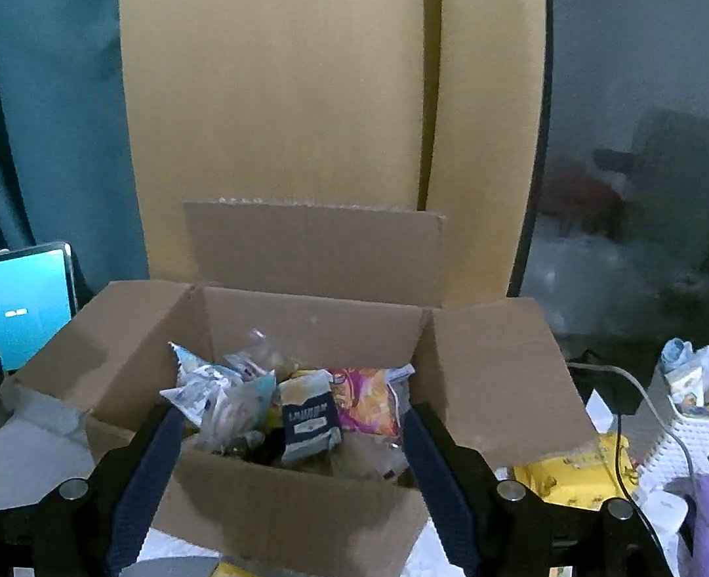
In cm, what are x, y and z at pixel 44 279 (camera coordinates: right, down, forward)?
(-42.1, -1.6, 43.7)

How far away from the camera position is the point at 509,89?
0.285 meters

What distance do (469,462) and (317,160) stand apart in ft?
1.077

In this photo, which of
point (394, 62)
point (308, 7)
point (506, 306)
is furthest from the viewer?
point (506, 306)

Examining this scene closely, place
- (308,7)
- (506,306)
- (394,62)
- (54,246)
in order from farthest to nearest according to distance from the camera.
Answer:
(54,246)
(506,306)
(394,62)
(308,7)

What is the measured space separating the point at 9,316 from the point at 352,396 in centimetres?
48.0

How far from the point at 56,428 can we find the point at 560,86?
0.798 metres

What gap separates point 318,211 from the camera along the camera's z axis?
0.387m

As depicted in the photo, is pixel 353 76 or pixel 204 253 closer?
pixel 353 76

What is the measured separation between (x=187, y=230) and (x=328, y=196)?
166 mm

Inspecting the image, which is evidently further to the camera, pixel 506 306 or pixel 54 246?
pixel 54 246

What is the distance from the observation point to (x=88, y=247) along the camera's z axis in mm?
480

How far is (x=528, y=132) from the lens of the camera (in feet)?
0.989

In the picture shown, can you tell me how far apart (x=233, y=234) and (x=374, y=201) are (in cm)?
14.9

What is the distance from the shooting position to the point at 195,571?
26.5 cm

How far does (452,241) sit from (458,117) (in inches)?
4.77

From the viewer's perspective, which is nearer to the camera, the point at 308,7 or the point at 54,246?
the point at 308,7

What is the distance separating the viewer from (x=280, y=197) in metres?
0.388

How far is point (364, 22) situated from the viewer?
0.989 feet

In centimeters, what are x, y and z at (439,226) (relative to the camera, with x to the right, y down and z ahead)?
(8.2, -5.9, 38.3)

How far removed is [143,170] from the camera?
1.279ft

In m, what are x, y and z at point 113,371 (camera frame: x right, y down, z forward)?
(-0.206, 0.072, 0.300)

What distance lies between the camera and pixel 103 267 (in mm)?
502
